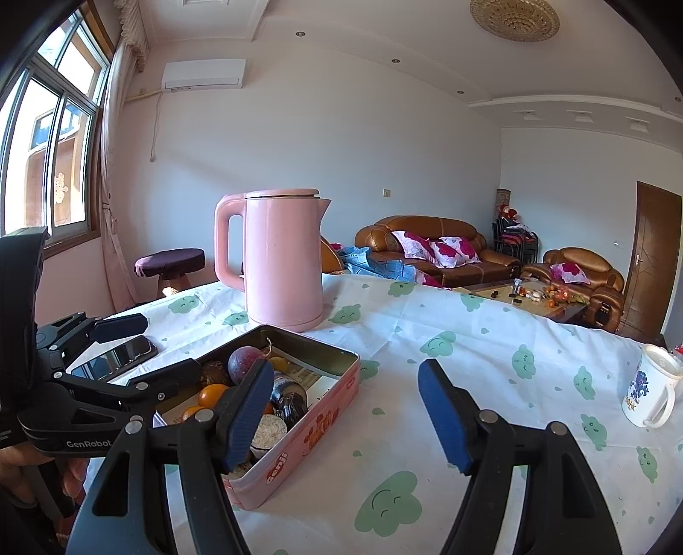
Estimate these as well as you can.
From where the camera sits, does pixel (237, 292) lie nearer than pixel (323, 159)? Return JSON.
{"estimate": true}

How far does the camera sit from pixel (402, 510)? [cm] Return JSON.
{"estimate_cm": 14.8}

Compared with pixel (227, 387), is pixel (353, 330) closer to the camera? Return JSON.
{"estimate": false}

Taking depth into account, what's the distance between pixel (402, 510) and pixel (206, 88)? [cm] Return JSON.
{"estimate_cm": 289.3}

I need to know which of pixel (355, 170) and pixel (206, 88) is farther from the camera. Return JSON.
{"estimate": "pixel (355, 170)"}

